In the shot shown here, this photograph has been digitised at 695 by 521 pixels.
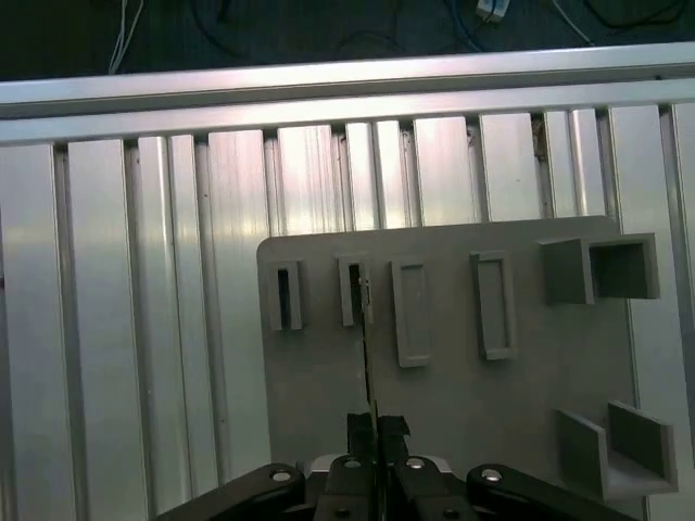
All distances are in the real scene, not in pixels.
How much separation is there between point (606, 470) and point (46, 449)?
29.4cm

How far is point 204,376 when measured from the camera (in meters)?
0.242

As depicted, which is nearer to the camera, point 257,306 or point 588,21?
point 257,306

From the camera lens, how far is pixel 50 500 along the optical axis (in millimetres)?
236

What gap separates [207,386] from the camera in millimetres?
242

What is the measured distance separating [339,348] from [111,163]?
0.168 m

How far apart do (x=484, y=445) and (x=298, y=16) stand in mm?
1139

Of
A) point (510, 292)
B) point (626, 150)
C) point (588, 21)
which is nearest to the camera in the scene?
point (510, 292)

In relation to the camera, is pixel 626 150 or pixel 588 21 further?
pixel 588 21

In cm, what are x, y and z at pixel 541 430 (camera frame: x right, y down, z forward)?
(11.0, 9.2, 24.0)

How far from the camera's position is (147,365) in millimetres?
242

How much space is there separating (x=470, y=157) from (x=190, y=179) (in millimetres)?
165

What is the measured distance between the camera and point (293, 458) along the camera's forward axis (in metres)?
0.236

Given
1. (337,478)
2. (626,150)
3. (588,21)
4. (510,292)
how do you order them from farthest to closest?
(588,21) → (626,150) → (510,292) → (337,478)

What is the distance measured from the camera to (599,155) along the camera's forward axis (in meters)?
0.258

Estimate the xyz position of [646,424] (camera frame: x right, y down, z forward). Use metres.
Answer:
(0.154, 0.081, 0.217)

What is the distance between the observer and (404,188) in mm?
252

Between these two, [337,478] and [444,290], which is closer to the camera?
[337,478]

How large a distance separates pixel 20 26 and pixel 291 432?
1.347m

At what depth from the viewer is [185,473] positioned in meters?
0.239

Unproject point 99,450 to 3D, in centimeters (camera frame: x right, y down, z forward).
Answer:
(-13.7, 10.3, 23.7)

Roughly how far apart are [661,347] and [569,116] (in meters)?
0.148

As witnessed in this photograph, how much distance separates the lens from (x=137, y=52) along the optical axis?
3.515 feet
